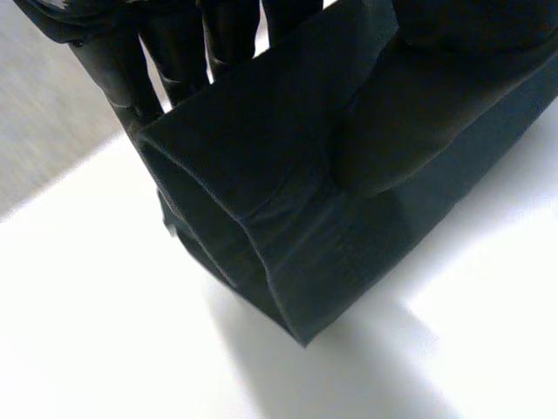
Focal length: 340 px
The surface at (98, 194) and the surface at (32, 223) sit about 0.108 m from each other.
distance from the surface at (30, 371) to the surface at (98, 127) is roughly 0.430 m
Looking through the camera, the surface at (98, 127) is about 0.626 m away.
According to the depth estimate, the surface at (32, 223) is 0.517 m from the camera.
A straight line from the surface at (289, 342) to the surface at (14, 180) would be 0.571 m long.
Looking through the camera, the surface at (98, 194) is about 0.525 m away.
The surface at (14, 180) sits 0.587 m from the camera.
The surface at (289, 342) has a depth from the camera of 0.310 m.
